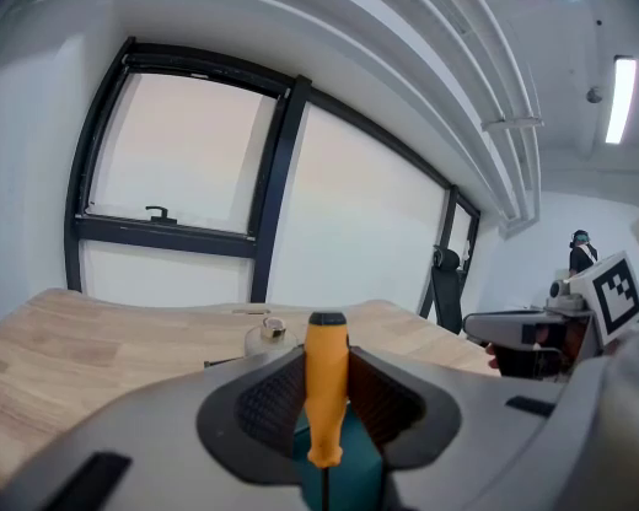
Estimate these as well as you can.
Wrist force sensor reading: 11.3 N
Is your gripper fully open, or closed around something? Closed around something
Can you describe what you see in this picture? A gripper is in front of a light wooden table in a white room with large dark-framed windows, and there is an orange-handled tool between its jaws.
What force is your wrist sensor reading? 11.3 N
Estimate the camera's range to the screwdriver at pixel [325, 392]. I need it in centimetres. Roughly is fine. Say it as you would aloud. Nine centimetres
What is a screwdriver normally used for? It is used for tightening or loosening screws.
